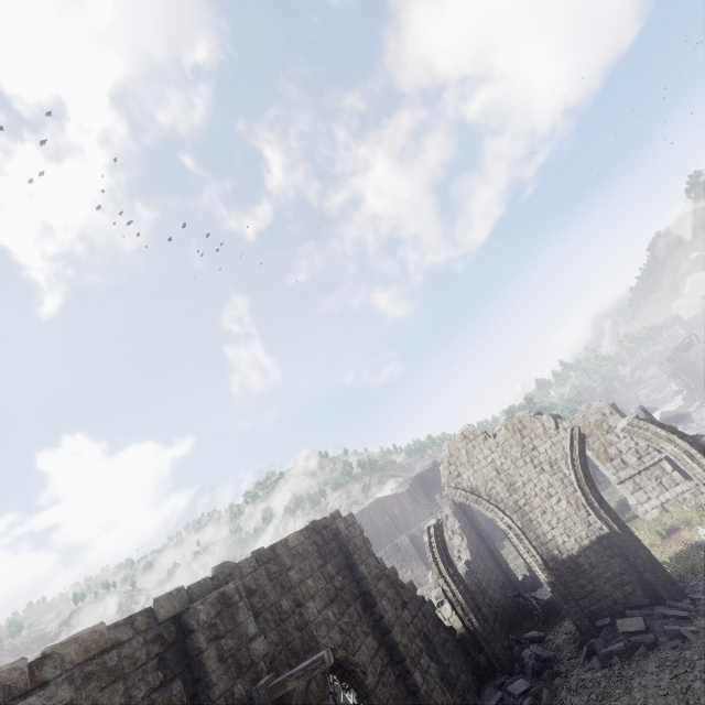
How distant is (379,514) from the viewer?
57.1 metres

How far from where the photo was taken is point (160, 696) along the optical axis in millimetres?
5570

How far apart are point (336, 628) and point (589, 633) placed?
8654mm

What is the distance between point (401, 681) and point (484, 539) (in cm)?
1423

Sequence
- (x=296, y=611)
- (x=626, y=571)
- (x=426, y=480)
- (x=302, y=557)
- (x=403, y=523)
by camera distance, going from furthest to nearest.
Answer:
1. (x=426, y=480)
2. (x=403, y=523)
3. (x=626, y=571)
4. (x=302, y=557)
5. (x=296, y=611)

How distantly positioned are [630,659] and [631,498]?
13.3 metres

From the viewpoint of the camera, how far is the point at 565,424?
12695 mm

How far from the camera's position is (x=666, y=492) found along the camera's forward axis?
62.0 feet

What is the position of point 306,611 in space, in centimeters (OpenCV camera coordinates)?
(-112, 638, 866)

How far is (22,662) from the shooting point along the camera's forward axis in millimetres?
4727

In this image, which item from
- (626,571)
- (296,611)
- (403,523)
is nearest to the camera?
(296,611)

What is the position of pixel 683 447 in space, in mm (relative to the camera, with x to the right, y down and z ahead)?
(10403, 2995, 11078)

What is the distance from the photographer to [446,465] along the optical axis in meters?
14.4

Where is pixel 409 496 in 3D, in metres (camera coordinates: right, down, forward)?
(9.01, 22.84, 56.00)

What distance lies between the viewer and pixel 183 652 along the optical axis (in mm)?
6172

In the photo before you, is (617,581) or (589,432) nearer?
(617,581)

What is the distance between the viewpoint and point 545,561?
40.4 ft

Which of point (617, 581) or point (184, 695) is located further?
point (617, 581)

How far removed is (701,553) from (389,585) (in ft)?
38.9

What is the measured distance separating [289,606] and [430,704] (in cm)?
488

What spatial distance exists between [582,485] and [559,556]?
2.61 meters

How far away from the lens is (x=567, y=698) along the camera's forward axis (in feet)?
32.2

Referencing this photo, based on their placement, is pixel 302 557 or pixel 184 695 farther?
pixel 302 557
